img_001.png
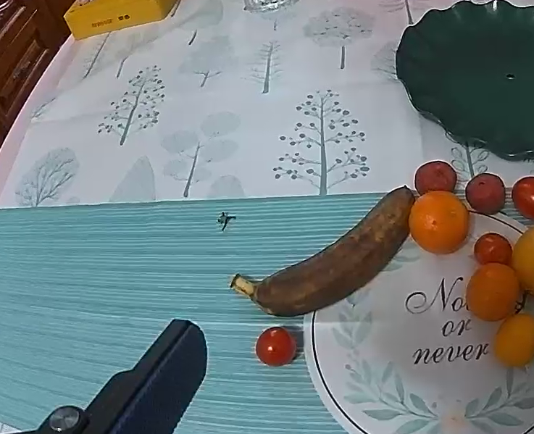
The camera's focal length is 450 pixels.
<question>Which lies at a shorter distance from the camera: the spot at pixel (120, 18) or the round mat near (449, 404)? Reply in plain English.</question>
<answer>The round mat near (449, 404), it seems.</answer>
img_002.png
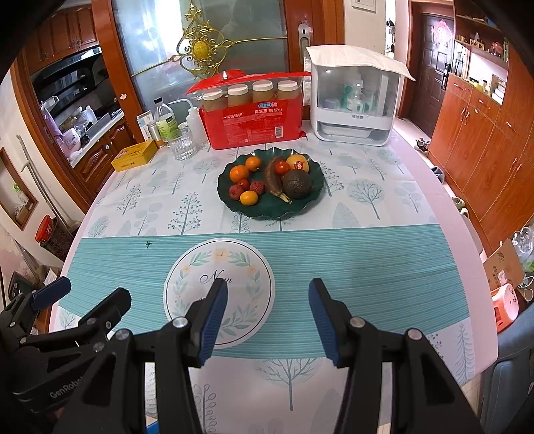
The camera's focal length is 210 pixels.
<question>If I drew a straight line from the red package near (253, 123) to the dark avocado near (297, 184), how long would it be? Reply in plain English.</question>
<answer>Close to 10.4 inches.</answer>
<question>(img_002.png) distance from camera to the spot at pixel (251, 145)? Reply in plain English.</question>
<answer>Approximately 23.0 inches.</answer>
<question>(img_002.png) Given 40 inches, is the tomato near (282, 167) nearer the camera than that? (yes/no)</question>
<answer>Yes</answer>
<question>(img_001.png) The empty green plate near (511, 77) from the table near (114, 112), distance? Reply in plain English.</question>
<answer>Roughly 17.5 inches.</answer>
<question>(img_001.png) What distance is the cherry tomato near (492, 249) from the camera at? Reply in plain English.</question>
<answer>That's 11.1 inches.</answer>
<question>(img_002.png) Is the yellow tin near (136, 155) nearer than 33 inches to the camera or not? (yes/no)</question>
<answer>Yes</answer>
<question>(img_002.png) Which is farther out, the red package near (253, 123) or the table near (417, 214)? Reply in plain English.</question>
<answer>The red package is more distant.</answer>
